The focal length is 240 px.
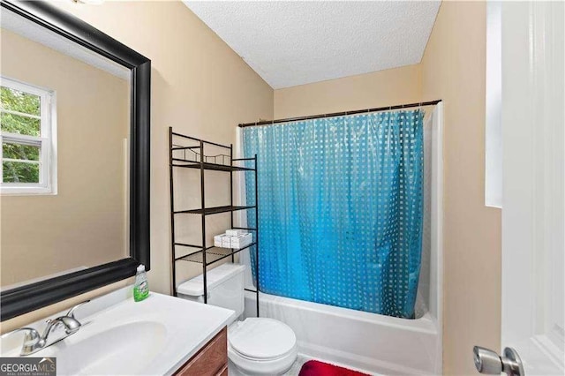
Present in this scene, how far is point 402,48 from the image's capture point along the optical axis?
199cm

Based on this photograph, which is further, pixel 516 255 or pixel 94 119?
pixel 94 119

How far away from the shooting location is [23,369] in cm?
71

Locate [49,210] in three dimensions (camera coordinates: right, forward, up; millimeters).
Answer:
(-873, 890, -84)

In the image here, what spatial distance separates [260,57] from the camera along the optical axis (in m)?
2.13

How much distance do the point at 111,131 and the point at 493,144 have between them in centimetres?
160

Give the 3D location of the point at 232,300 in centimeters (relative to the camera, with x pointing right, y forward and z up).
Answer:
(-35, 164, -78)

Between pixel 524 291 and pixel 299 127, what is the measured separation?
5.39 ft

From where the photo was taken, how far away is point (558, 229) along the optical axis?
14.0 inches

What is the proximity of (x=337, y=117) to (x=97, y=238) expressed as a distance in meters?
1.62

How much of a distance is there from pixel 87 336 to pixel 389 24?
241 centimetres

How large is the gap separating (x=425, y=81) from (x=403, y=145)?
2.81 feet

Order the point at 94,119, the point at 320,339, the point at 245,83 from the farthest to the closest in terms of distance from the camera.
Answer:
1. the point at 245,83
2. the point at 320,339
3. the point at 94,119

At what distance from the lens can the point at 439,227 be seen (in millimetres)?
1525

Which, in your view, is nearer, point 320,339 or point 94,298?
point 94,298

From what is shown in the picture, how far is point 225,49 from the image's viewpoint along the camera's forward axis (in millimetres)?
1928

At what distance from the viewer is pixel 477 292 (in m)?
0.99

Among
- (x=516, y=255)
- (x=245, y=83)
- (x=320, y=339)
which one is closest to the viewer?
(x=516, y=255)

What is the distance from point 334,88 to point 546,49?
235 cm

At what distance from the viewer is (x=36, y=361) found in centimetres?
74

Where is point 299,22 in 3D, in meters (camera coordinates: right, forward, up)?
(0.12, 1.67, 1.17)

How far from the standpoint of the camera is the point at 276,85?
2.70 metres

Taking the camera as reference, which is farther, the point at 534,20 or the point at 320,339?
the point at 320,339
